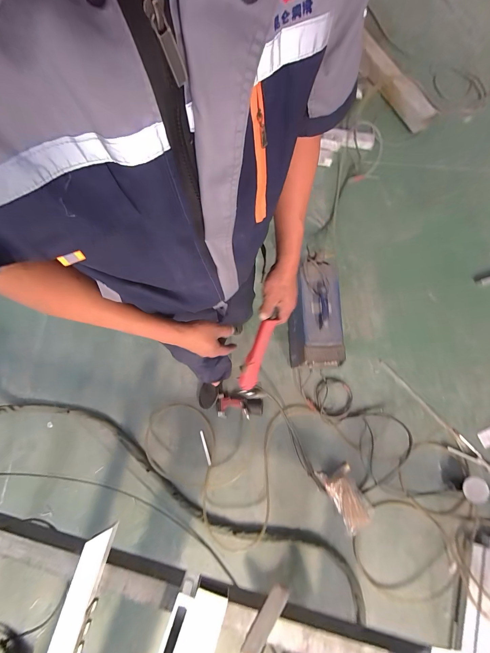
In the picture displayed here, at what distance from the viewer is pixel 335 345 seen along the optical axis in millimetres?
1117

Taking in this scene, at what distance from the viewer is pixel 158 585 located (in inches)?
33.54

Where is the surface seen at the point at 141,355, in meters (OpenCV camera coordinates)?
(-0.561, 0.156, 1.390)

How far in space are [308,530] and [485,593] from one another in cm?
74.7

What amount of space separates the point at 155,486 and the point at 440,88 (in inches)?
108.40

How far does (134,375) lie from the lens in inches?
53.80

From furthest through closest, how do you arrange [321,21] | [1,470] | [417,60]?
1. [417,60]
2. [1,470]
3. [321,21]

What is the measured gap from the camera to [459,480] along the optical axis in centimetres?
125.8

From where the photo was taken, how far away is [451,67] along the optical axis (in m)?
1.57

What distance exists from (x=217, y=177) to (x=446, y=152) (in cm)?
196.0

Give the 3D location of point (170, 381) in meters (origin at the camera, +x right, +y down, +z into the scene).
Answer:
(-0.397, 0.297, 1.380)

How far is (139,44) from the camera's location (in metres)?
0.14

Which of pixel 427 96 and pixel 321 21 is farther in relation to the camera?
pixel 427 96

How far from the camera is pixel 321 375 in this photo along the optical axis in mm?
1366

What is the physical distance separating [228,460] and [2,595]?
1.18 meters

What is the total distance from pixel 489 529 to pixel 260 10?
200.1 cm

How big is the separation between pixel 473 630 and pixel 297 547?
0.75m

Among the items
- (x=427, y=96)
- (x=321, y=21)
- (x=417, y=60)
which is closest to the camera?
(x=321, y=21)

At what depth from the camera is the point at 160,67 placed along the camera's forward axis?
14.8 cm

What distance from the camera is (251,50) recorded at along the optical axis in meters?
0.15

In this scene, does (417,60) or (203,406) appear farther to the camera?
(417,60)

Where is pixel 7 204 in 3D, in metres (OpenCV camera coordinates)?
(-0.162, -0.084, 0.176)

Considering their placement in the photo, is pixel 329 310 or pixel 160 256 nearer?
pixel 160 256
